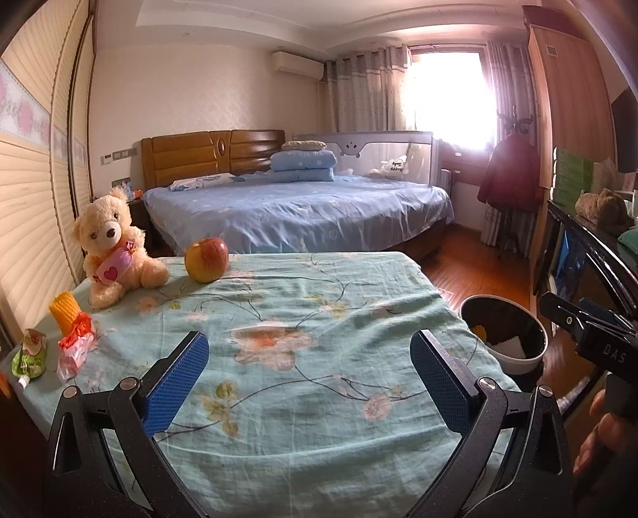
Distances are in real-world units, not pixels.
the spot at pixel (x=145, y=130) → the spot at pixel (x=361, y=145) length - 216.7 centimeters
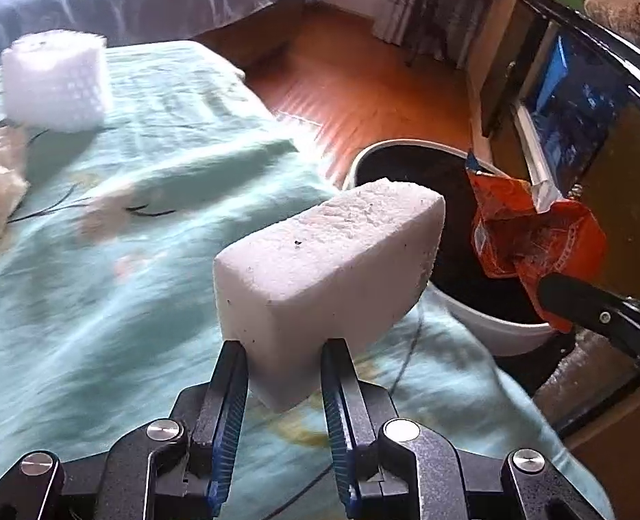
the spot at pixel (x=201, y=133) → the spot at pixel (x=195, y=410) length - 21.0 centimeters
